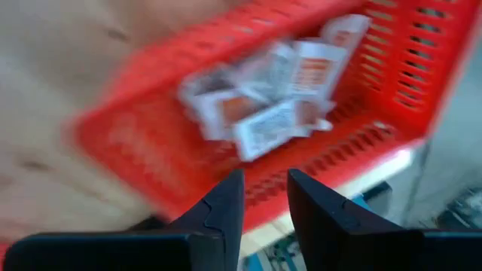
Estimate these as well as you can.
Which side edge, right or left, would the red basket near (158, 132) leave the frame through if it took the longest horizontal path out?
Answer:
Right
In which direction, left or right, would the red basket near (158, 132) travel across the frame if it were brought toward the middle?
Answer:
Right
